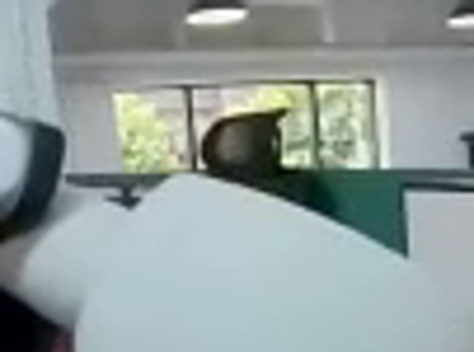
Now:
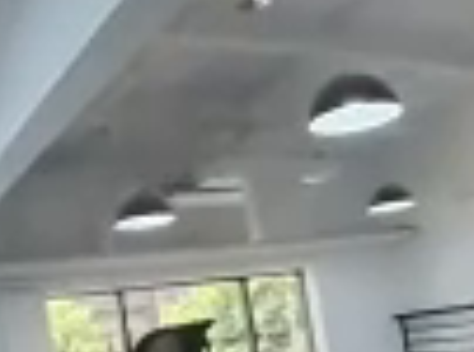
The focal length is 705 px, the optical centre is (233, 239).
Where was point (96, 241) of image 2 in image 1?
[166, 34]
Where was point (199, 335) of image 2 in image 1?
[270, 124]
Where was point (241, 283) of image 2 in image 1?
[310, 88]
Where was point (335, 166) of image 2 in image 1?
out of view
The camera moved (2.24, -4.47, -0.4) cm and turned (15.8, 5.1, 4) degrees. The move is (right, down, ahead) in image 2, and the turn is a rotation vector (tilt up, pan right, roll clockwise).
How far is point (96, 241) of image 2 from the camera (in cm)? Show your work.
In image 1: (166, 34)
Lens distortion: small
Corrected for the turn = (166, 34) rotated by (-15.8, -5.1, -4) degrees = (98, 240)
Disparity in x = 98 − 96 = 2 px, too small to triangulate
Depth ≈ 558.4 cm
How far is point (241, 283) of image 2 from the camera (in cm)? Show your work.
In image 1: (310, 88)
Lens distortion: small
Corrected for the turn = (310, 88) rotated by (-15.8, -5.1, -4) degrees = (242, 282)
Disparity in x = 242 − 241 = 1 px, too small to triangulate
Depth ≈ 615.2 cm
